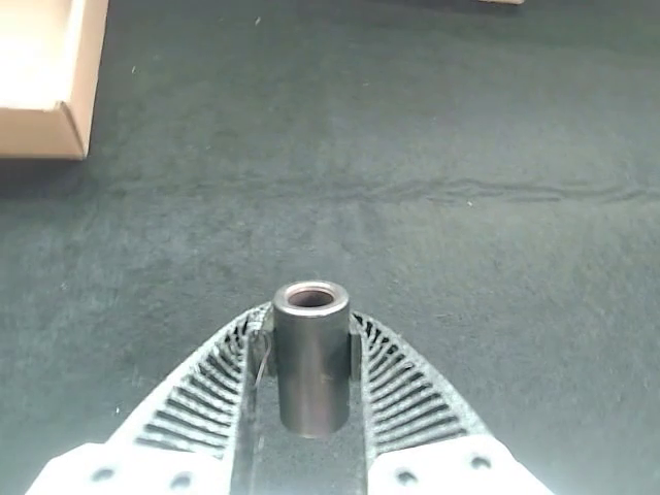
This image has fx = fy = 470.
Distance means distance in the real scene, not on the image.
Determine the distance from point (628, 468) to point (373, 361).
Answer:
About 20.3 cm.
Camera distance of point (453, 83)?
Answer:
About 35.0 cm.
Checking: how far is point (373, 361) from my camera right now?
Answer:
About 10.8 cm.
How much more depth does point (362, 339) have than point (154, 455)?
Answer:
About 4.1 cm.
